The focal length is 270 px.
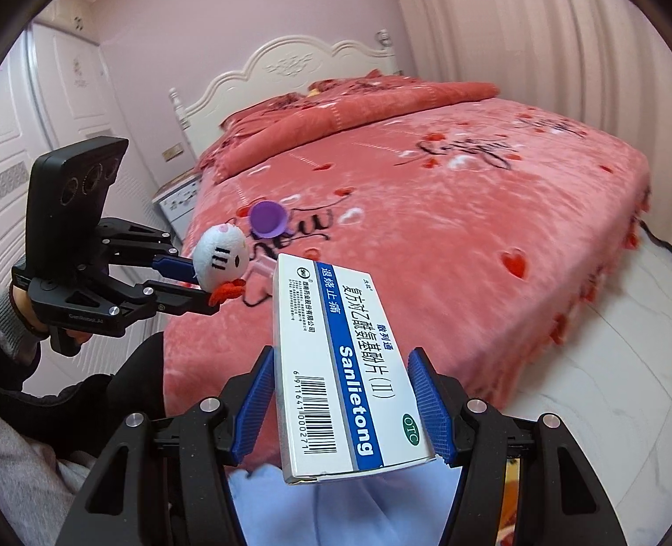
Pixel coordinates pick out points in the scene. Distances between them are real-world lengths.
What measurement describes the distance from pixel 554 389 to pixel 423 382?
2.659ft

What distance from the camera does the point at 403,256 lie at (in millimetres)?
347

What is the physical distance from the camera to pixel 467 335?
10.77 inches

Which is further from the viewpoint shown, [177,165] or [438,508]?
[177,165]

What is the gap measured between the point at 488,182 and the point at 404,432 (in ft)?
1.662

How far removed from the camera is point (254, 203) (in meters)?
0.636

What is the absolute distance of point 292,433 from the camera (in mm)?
73

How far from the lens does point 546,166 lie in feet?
1.503

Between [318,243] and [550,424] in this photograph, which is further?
[318,243]

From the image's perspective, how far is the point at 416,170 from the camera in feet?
1.803

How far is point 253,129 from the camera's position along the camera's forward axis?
1.159 meters

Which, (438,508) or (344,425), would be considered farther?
(438,508)

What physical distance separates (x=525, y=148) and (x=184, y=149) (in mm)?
2162

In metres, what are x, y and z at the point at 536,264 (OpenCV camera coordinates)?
(0.276, -0.015, 0.300)

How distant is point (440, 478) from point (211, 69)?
2.357 meters

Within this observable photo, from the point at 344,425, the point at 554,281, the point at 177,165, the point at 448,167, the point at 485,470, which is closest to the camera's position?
the point at 485,470

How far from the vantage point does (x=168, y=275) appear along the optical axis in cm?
18.0

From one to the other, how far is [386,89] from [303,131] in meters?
0.841

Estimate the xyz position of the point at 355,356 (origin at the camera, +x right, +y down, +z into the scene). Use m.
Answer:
(0.008, 0.034, 0.109)

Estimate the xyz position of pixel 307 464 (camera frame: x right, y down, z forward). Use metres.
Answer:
(-0.009, 0.056, 0.065)

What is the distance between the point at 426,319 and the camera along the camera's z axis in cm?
28.6

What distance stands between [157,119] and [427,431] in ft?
7.656

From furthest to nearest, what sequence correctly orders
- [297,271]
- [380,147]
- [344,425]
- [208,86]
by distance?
[208,86] → [380,147] → [297,271] → [344,425]
